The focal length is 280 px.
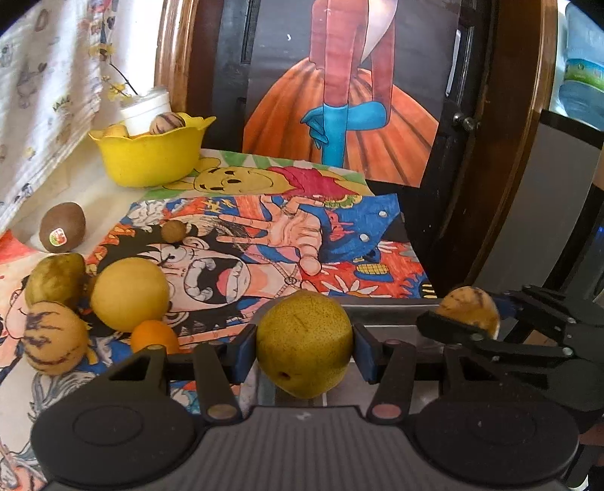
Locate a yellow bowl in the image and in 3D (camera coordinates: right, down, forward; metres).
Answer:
(151, 159), at (-0.219, -0.148, 0.338)

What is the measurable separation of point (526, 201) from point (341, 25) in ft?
2.220

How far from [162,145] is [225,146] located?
0.440 m

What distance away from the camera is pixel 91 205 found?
0.326 metres

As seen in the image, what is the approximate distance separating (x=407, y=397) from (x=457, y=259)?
926mm

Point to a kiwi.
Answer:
(62,227)

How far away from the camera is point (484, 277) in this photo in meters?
0.709

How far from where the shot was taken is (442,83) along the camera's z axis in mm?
665

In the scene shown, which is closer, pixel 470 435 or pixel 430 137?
pixel 470 435

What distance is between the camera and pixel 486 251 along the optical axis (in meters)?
0.703

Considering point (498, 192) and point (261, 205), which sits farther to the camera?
point (498, 192)

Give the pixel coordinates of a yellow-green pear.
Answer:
(302, 329)

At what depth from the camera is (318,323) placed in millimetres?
123

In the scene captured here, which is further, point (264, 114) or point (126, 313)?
point (264, 114)

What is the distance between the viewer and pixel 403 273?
28.8 cm

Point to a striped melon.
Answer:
(55, 342)

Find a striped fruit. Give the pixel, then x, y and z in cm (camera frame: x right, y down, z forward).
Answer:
(166, 123), at (-18.8, -19.0, 31.5)

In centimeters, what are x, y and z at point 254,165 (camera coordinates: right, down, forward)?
(-9.7, -18.8, 51.3)

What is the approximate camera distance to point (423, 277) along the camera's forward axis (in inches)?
11.31

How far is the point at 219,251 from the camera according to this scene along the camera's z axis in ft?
0.933

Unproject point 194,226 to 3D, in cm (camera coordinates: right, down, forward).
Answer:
(-13.2, -4.3, 31.7)

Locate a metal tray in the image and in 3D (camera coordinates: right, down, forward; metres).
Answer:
[393,321], at (0.074, 0.049, 0.222)

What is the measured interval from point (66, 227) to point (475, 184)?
0.994 m
